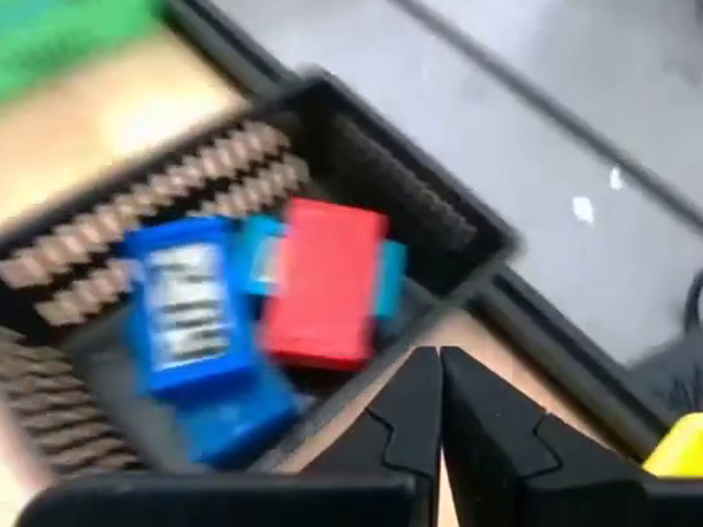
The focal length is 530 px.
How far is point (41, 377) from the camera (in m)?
0.16
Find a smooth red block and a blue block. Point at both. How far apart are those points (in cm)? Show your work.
Smooth red block: pixel (315, 332), depth: about 18.2 cm
Blue block: pixel (191, 328), depth: about 17.5 cm
Difference in the image plane: about 4.1 cm
Depth difference = 18.2 - 17.5 = 0.7 cm
Straight-line distance = sqrt(difference in the image plane^2 + depth difference^2) = sqrt(4.1^2 + 0.7^2) = 4.2 cm
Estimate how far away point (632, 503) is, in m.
0.04
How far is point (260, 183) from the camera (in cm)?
22.0
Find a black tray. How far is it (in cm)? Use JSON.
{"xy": [39, 304], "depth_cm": 17.9}
